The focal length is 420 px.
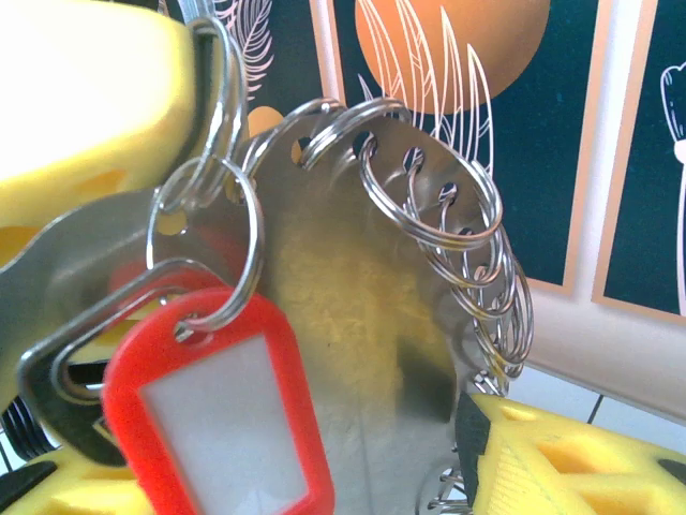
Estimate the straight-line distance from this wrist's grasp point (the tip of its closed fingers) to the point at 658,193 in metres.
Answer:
0.431

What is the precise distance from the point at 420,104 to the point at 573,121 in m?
0.176

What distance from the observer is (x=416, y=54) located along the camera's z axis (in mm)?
493

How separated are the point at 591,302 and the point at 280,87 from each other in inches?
20.96

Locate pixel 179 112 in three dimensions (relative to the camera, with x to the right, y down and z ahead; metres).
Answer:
(-0.018, -0.016, 0.046)

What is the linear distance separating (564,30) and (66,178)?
46.2 centimetres

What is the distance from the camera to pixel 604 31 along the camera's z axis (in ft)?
1.207

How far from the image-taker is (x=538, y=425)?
73 millimetres

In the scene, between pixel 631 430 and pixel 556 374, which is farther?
pixel 556 374

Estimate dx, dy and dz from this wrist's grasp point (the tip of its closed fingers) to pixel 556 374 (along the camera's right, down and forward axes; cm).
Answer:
(26.7, 10.8, 43.6)

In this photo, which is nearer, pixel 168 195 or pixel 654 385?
pixel 168 195

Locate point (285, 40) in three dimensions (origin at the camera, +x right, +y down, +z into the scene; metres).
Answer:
(-0.083, -0.324, 0.615)

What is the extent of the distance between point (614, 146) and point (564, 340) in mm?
240

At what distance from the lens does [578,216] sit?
0.450 metres

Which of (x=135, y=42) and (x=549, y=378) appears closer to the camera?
(x=135, y=42)

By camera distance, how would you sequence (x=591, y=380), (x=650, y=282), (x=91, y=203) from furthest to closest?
1. (x=591, y=380)
2. (x=650, y=282)
3. (x=91, y=203)

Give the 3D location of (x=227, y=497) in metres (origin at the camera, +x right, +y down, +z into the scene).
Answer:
(-0.014, 0.029, 0.052)

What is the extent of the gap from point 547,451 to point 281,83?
2.232ft

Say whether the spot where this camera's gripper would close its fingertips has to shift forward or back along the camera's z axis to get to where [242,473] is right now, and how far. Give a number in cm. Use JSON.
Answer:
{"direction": "back", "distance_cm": 4.1}

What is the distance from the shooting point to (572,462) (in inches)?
2.78

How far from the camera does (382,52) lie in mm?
520

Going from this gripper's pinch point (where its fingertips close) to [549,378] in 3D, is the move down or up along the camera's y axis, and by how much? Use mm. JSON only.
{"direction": "down", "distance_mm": 110}

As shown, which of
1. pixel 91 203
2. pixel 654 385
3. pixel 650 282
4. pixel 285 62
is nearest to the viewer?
pixel 91 203

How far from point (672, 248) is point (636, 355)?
0.442ft

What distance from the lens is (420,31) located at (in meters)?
0.476

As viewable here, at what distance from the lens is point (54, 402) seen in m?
0.048

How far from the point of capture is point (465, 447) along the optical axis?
87mm
